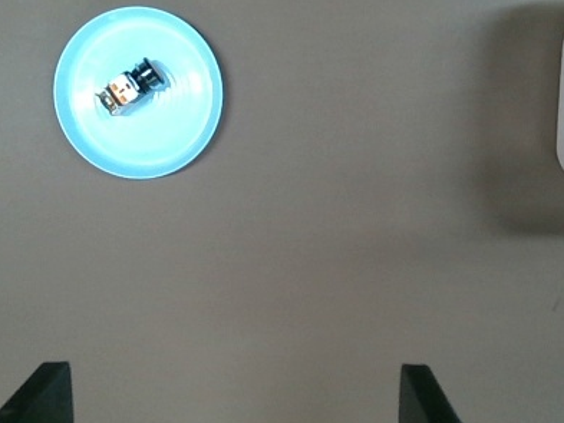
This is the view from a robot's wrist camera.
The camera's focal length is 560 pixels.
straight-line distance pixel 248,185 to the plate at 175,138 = 9.7 cm
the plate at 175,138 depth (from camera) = 61.0 cm
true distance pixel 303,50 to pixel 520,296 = 37.4 cm
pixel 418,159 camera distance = 62.1 cm
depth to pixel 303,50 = 60.1 cm
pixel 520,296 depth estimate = 64.9 cm
